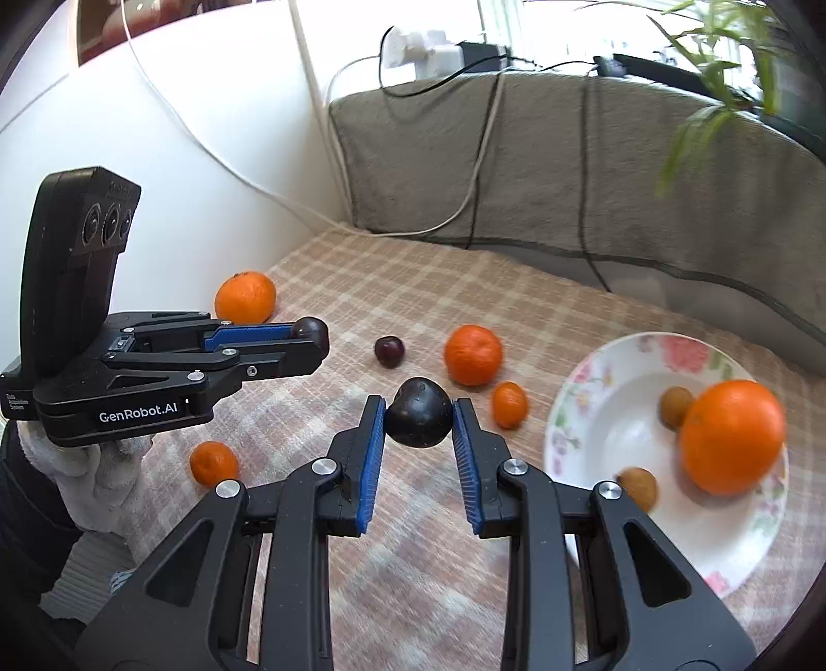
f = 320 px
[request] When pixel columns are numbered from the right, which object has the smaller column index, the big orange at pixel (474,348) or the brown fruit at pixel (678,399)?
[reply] the brown fruit
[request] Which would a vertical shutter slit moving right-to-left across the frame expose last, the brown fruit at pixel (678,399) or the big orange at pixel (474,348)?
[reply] the big orange
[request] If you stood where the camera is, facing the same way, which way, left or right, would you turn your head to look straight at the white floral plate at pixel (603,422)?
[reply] right
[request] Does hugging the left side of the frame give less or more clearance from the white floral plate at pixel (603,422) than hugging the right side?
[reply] more
